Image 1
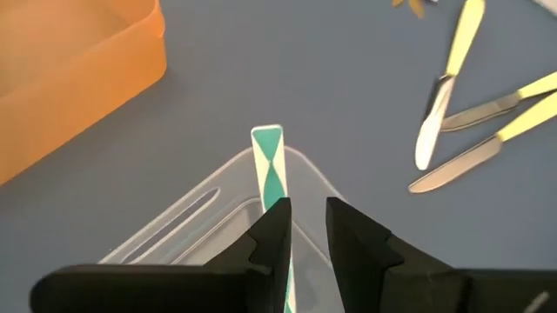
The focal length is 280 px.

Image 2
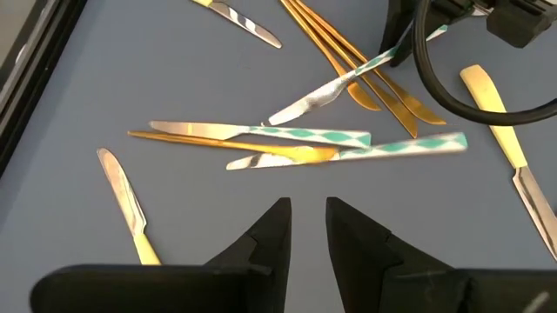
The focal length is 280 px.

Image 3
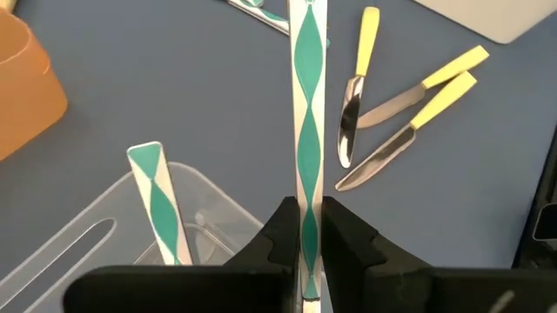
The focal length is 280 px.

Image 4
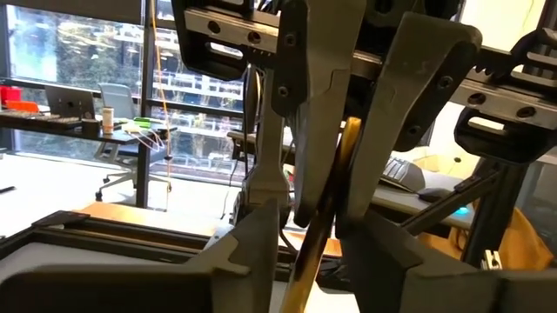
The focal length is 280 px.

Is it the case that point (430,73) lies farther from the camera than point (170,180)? No
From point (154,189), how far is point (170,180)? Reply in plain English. Point (154,189) and point (170,180) sit about 30.4 centimetres from each other.
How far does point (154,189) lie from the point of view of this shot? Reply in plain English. In camera coordinates, point (154,189) has a depth of 254.7 centimetres.
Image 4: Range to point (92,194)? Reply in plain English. In camera coordinates, point (92,194) has a depth of 254.5 centimetres.
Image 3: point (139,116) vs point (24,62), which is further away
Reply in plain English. Between point (139,116) and point (24,62), the one lying at greater depth is point (139,116).
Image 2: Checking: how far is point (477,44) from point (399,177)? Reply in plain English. The direct distance between point (477,44) and point (399,177) works out to 17.7 centimetres.
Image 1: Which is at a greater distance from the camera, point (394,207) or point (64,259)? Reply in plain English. Between point (394,207) and point (64,259), the object deeper in the scene is point (394,207).
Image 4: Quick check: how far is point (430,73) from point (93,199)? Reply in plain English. The straight-line distance between point (430,73) and point (93,199) is 291.0 centimetres.
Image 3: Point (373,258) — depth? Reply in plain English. Relative to the camera, point (373,258) sits at a depth of 6.2 centimetres.
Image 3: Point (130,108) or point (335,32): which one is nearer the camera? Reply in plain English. Between point (335,32) and point (130,108), the nearer to the camera turns out to be point (130,108).
